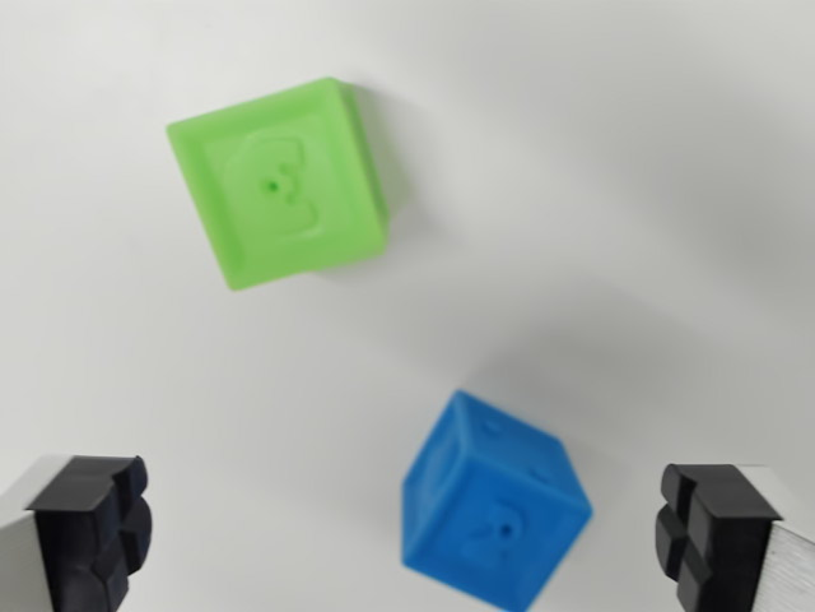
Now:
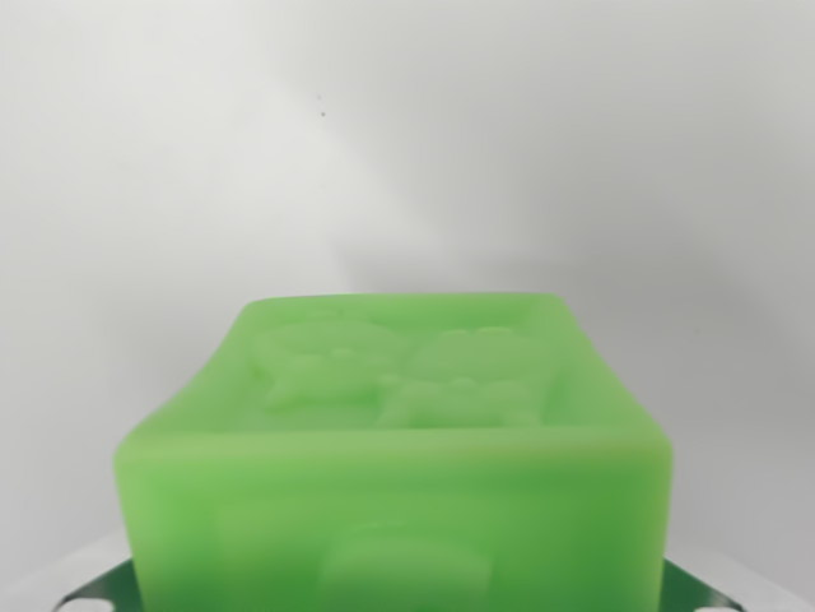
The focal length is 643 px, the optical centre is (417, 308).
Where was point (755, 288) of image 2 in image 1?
[510, 70]
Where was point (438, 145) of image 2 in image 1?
[284, 28]
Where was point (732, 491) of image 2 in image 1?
[543, 215]
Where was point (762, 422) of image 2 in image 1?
[546, 161]
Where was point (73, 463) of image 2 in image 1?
[121, 299]
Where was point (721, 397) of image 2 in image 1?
[513, 150]
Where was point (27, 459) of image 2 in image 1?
[92, 303]
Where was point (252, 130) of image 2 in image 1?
[171, 49]
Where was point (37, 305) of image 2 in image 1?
[74, 196]
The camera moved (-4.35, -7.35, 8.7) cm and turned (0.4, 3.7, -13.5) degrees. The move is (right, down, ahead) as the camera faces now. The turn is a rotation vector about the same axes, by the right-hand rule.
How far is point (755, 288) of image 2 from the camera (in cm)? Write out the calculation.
Match in image 1: (510, 70)
Lens distortion: small
With the camera's turn undone = (510, 70) rotated by (-0.4, -3.7, 13.5) degrees = (520, 100)
Shift in x = 520 - 755 = -235 px
Pixels from centre = 520 - 417 = 103 px
Depth = (focal length × move right - pixels from centre × move ahead) / shift = (643 × (-4.35) - 103 × 8.7) / (-235) = (-2797.05 - 896.1) / (-235) = -3693.15 / (-235) = 15.7 cm
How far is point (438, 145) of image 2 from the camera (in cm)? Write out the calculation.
Match in image 1: (284, 28)
Lens distortion: small
With the camera's turn undone = (284, 28) rotated by (-0.4, -3.7, 13.5) degrees = (311, 2)
Shift in y = 2 - 145 = -143 px
Pixels from centre = 2 - 308 = -306 px
Depth = (focal length × move down - pixels from centre × move ahead) / shift = (643 × (-7.35) - (-306) × 8.7) / (-143) = (-4726.05 - (-2662.2)) / (-143) = -2063.85 / (-143) = 14.4 cm
